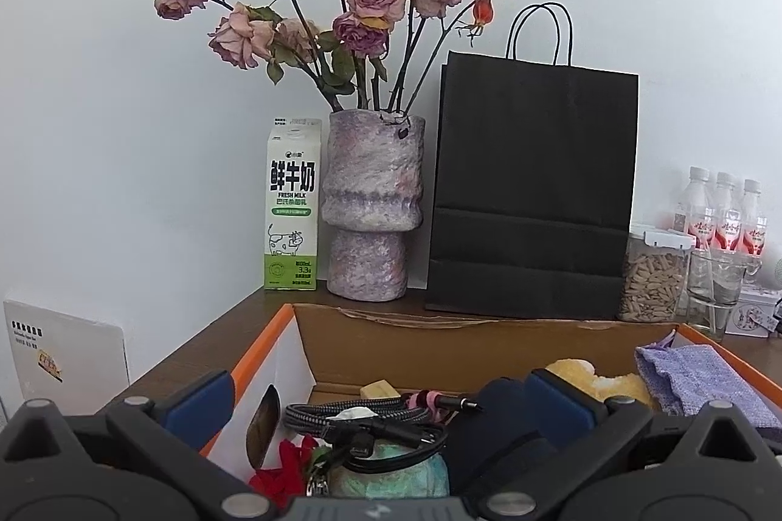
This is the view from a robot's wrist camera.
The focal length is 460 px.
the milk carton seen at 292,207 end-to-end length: 0.233 m
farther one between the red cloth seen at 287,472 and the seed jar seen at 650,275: The seed jar
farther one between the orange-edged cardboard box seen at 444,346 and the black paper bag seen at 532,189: The black paper bag
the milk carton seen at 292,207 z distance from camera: 0.588 m
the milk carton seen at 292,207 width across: 0.070 m
